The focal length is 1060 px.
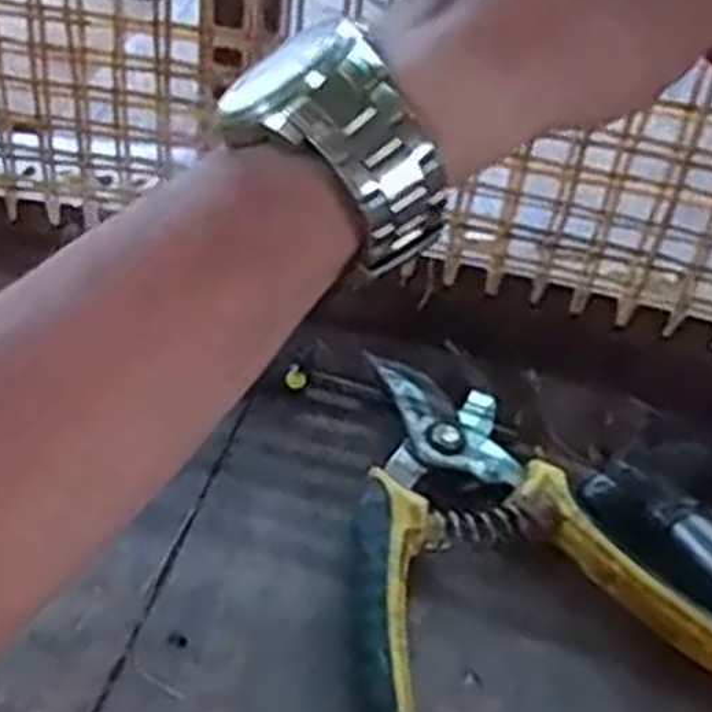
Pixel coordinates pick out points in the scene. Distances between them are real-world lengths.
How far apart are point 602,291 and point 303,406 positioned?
0.125m

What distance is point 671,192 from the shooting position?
1.318 ft

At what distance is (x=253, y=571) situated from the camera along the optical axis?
1.265 feet

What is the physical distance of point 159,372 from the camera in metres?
0.271

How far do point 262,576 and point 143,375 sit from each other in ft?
0.450

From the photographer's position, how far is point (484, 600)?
39.1cm

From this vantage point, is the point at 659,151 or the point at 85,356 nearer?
the point at 85,356

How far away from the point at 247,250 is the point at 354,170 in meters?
0.033

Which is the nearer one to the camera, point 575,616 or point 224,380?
point 224,380

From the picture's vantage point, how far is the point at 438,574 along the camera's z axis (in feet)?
1.298

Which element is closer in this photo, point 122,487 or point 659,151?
point 122,487

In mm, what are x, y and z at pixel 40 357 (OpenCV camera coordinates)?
(-80, 0, 262)

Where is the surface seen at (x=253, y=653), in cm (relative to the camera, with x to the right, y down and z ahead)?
(-3.6, 10.0, 36.1)

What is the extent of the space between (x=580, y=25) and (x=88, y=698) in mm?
246

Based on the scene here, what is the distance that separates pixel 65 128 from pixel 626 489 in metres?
0.258

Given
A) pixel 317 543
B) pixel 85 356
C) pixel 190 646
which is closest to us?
pixel 85 356

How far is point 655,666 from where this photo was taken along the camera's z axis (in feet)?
1.250

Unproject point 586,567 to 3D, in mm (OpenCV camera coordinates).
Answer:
(78, 73, 395)

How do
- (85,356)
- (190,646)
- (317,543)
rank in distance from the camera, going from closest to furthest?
(85,356) < (190,646) < (317,543)

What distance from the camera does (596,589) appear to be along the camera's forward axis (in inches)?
15.61

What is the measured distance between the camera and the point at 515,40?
258 millimetres

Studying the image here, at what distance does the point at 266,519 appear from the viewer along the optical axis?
1.324ft
